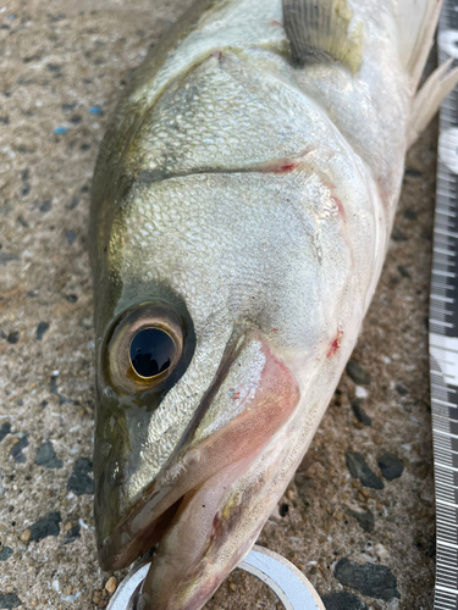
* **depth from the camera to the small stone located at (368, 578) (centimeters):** 20
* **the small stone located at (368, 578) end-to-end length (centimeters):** 2
